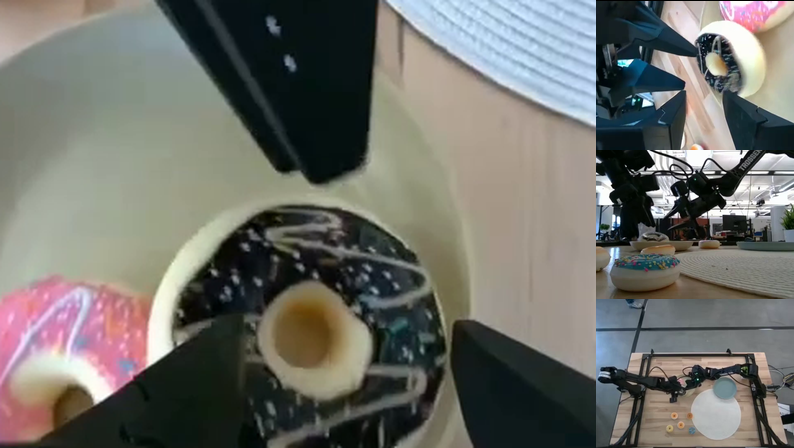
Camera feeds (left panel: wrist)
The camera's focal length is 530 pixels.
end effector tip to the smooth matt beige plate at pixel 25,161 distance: 15.2 centimetres
